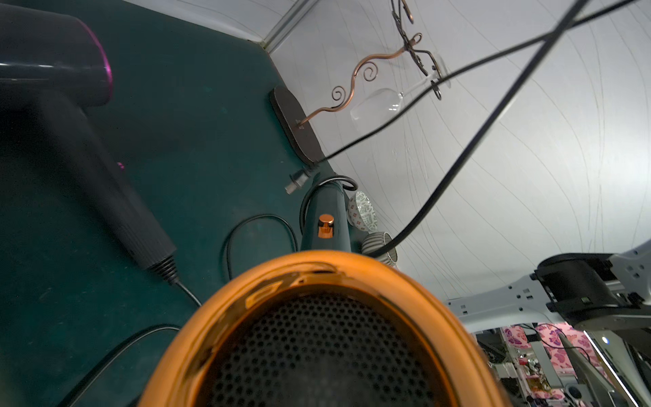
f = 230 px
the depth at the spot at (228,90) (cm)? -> Somewhere near 45.9 cm.
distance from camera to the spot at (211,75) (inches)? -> I'd estimate 17.1 in.
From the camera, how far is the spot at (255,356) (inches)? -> 2.4 in.
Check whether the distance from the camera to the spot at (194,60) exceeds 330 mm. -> Yep
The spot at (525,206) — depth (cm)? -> That's 63.0 cm.
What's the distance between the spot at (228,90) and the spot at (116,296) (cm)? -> That's roughly 37.9 cm.
